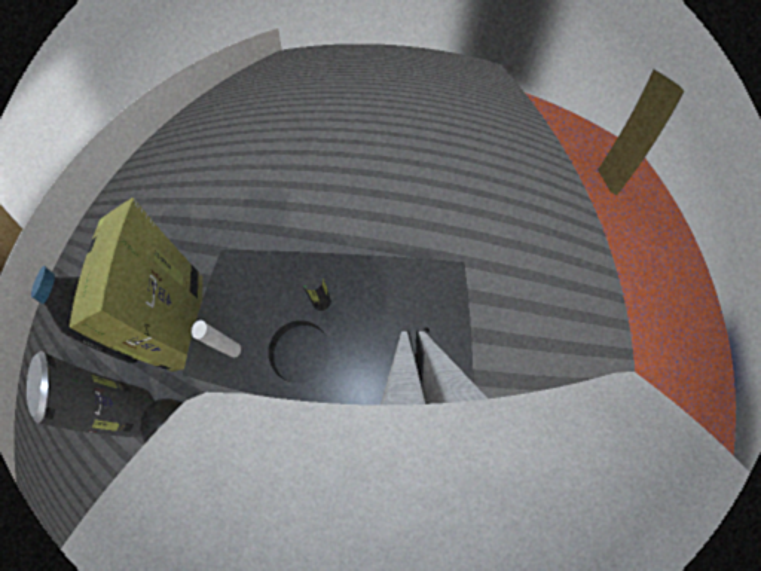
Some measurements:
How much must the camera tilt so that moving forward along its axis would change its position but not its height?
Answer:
62 deg
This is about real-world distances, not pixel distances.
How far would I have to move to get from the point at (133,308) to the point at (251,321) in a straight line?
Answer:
9.1cm
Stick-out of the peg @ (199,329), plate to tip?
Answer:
4.5cm
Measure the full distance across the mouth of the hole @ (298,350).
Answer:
4.4cm
